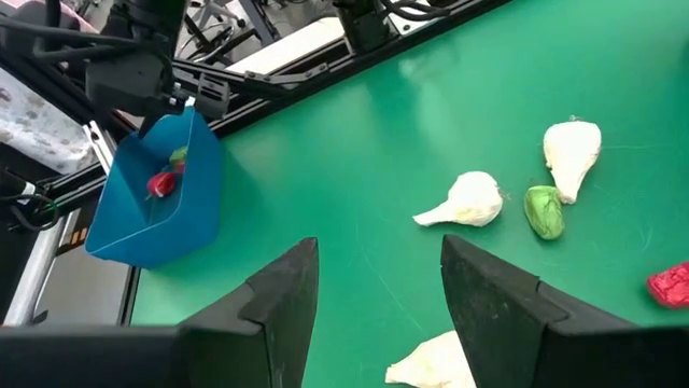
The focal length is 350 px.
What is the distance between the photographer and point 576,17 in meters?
0.377

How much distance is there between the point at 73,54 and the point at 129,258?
8.08 inches

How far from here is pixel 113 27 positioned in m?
0.293

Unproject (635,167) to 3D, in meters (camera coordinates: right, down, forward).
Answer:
(0.224, -0.020, 0.264)

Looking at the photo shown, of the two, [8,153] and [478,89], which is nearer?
[478,89]

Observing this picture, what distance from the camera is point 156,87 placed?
0.300 meters

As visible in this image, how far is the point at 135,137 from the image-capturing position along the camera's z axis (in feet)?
1.524

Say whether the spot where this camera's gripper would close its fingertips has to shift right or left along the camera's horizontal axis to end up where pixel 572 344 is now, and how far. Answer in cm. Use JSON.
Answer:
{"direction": "right", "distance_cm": 2.4}

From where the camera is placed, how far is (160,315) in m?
0.367

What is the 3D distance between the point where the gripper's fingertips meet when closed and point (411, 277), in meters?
0.188

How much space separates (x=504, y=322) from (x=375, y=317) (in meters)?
0.221

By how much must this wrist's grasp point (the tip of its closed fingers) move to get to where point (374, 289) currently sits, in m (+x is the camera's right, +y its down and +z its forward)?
(0.014, 0.062, 0.183)

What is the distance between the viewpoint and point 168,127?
46.0 centimetres

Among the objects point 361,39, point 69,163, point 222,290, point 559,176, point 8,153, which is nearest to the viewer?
point 559,176

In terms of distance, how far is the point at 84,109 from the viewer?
42.3 centimetres

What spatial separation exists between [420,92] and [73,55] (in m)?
0.336

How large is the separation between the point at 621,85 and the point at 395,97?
215 mm

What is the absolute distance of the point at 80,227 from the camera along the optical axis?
51.9 centimetres

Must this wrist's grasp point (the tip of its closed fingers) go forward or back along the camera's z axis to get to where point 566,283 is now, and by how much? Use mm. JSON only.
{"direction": "forward", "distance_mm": 130}

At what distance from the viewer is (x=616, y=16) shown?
0.356 meters

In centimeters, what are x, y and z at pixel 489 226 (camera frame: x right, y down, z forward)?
(11.8, 2.8, 28.3)

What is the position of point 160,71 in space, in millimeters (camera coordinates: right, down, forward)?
(-164, -108, 307)

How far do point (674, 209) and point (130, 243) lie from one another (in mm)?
465

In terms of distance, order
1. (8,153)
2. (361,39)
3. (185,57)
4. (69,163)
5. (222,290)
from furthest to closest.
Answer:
(185,57) > (69,163) > (8,153) > (361,39) > (222,290)

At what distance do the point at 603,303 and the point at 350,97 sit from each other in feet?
1.092

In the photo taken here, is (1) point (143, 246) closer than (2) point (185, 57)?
Yes

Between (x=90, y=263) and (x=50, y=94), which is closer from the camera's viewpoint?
(x=50, y=94)
